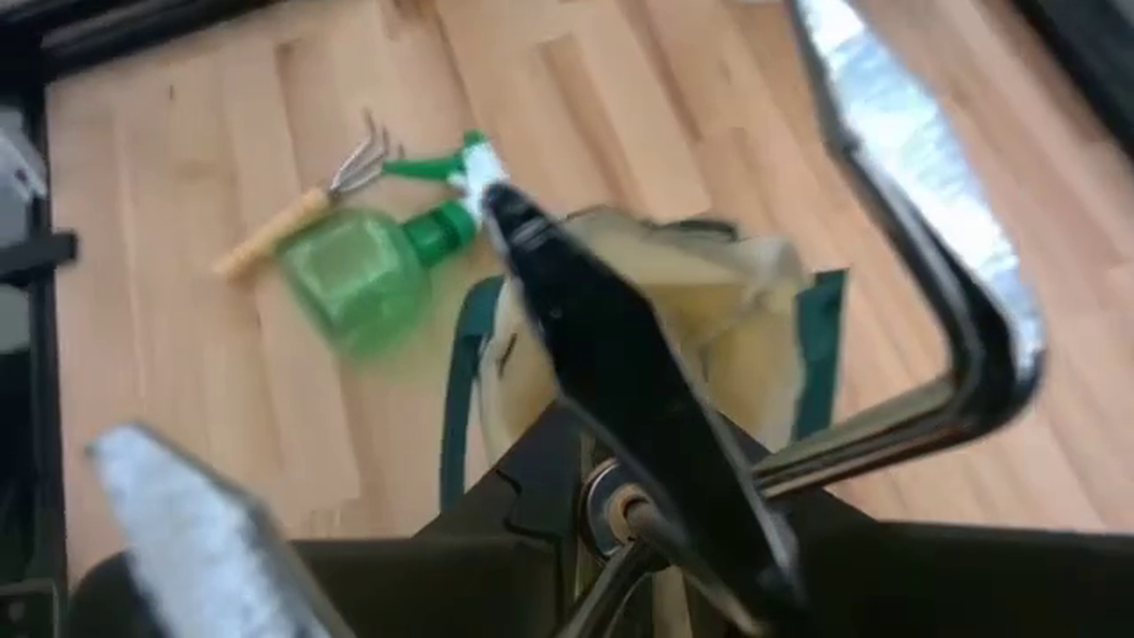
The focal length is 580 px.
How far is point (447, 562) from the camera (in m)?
0.034
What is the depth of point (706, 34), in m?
0.425
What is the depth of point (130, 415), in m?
0.388
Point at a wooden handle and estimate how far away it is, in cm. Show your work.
Position in the image: (309, 206)
Opposite edges: (218, 275), (327, 193)
Span in pixels = √((327 - 218)² + (275 - 193)²) = 136 px
Actual span ≈ 9.1 cm
Distance = focal length × actual span / span in pixels = 580 × 9.1 / 136 = 38.8 cm
